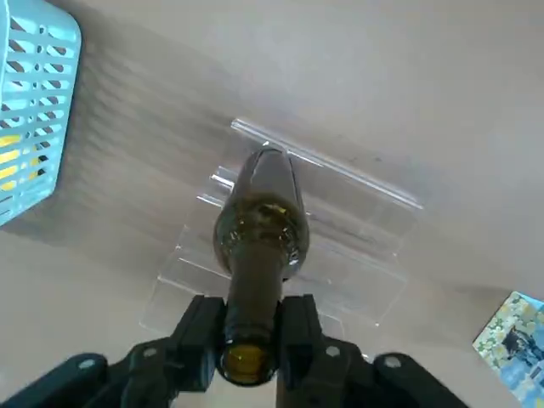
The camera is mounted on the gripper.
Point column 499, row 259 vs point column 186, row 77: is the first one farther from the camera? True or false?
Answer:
true
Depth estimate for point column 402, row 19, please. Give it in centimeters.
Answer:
39.4 centimeters
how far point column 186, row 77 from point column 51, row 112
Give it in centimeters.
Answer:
16.9 centimeters
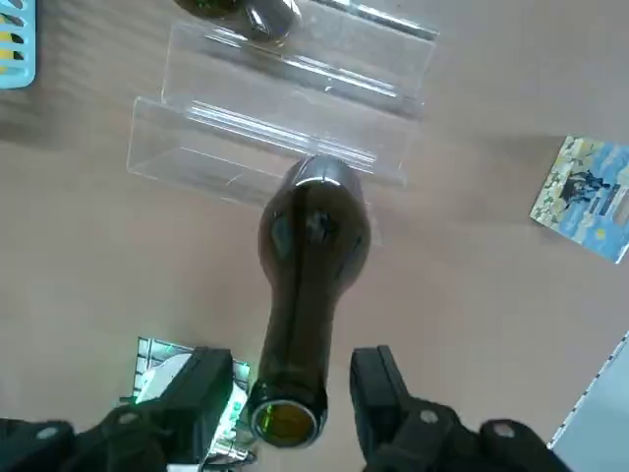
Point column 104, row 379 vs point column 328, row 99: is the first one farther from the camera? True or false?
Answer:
true
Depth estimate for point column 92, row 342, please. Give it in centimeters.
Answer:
66.5 centimeters
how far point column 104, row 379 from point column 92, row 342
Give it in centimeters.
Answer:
8.0 centimeters
